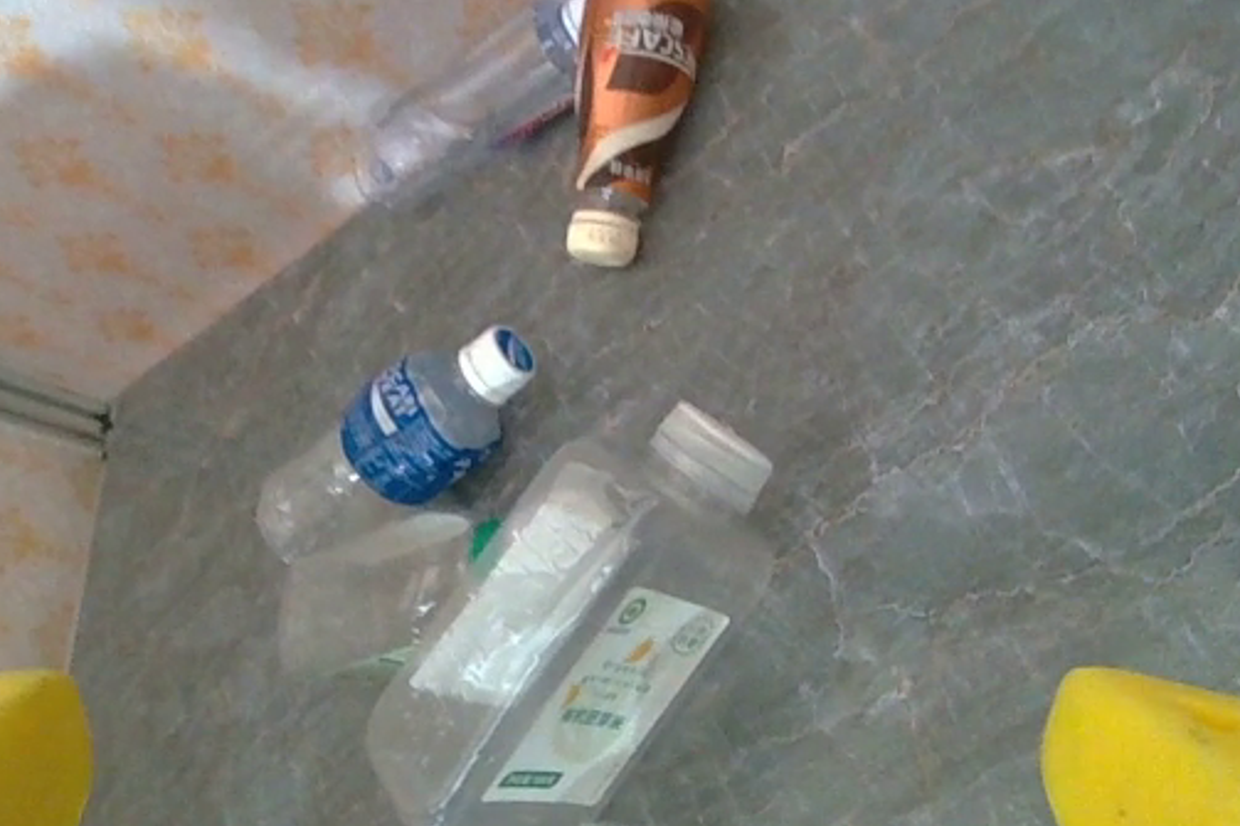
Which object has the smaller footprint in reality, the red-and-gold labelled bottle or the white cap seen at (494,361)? white cap
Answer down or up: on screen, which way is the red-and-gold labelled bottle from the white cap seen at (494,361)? up
